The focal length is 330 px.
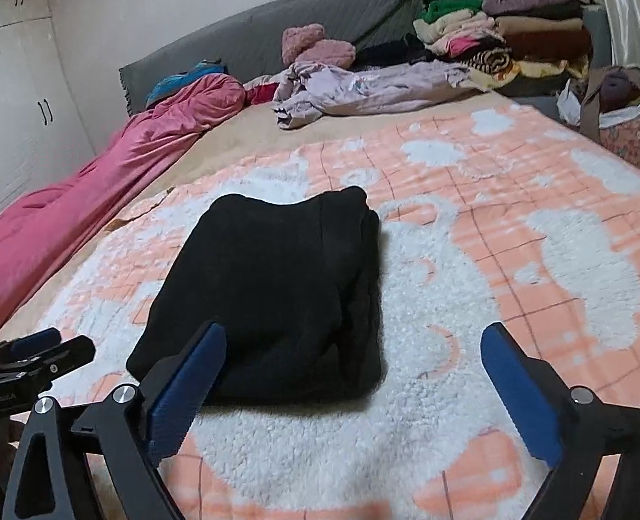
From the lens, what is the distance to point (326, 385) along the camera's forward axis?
191 mm

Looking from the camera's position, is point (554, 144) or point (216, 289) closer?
point (216, 289)

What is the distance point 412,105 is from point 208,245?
66.2 centimetres

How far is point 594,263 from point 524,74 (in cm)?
146.4

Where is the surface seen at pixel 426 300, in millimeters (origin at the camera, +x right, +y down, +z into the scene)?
(85, 33, 252)

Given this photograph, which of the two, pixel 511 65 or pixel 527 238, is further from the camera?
pixel 511 65

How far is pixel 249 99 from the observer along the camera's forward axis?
5.496ft

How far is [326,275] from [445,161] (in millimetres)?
316

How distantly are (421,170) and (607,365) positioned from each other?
1.161 feet

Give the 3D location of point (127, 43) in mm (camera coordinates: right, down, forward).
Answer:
(-1602, -1653, 1849)

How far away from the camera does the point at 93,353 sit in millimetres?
180

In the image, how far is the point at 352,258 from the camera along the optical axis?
0.853ft

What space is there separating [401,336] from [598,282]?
6.85 inches

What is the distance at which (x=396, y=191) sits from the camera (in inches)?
16.30

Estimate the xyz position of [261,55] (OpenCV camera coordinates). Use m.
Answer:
(-0.403, -1.266, 1.753)

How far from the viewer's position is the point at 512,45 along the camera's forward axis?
3.765 ft

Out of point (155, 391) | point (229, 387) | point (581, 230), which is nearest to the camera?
point (155, 391)

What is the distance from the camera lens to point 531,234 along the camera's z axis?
26.5cm

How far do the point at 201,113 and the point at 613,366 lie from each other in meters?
1.613

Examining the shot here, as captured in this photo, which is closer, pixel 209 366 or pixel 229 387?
pixel 209 366

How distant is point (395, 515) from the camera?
136mm

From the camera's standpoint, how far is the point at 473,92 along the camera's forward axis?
0.740 meters

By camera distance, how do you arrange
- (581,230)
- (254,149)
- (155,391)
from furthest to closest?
(254,149), (581,230), (155,391)
